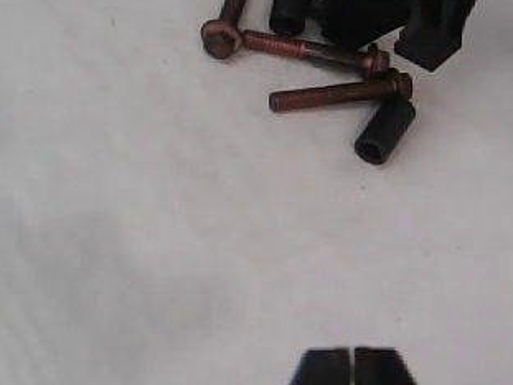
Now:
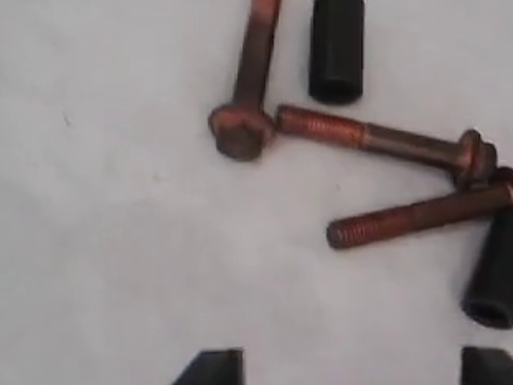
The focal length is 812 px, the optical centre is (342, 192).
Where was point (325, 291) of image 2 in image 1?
[266, 140]
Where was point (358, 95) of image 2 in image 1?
[302, 29]
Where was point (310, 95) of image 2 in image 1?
[270, 27]
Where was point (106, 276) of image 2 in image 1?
[129, 111]
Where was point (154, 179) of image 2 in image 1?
[163, 61]
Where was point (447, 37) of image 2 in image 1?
hidden
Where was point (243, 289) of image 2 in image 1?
[213, 131]
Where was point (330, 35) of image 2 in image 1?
out of view
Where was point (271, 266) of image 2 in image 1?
[232, 121]
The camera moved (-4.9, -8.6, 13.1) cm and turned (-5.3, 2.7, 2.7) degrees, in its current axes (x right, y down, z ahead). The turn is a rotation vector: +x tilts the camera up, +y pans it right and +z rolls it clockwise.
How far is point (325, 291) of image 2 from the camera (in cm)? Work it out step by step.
Same point in image 1: (266, 140)
Lens distortion: small
Corrected for the turn = (266, 140) rotated by (5.3, -2.7, -2.7) degrees = (222, 68)
Parallax in y = 68 − 291 = -223 px
Pixels from centre = 68 − 192 = -124 px
Depth = (focal length × move down − pixels from centre × move ahead) / parallax = (812 × (-8.6) − (-124) × 13.1) / (-223) = (-6983.2 − (-1624.4)) / (-223) = -5358.8 / (-223) = 24.0 cm
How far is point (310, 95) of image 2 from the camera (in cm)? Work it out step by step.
Same point in image 1: (270, 27)
Lens distortion: small
Corrected for the turn = (270, 27) rotated by (5.3, -2.7, -2.7) degrees = (219, -49)
Parallax in y = -49 − 95 = -144 px
Pixels from centre = -49 − 192 = -241 px
Depth = (focal length × move down − pixels from centre × move ahead) / parallax = (812 × (-8.6) − (-241) × 13.1) / (-144) = (-6983.2 − (-3157.1)) / (-144) = -3826.1 / (-144) = 26.6 cm
